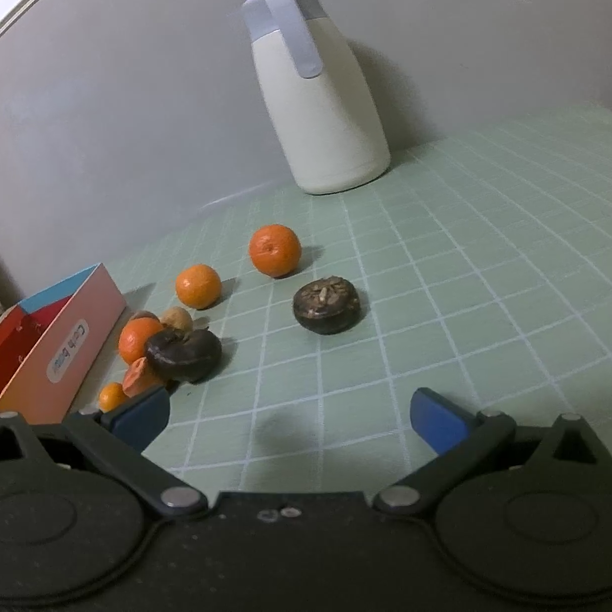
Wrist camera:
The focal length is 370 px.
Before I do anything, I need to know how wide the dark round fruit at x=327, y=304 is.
4.1 cm.

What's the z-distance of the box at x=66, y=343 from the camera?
28.2 cm.

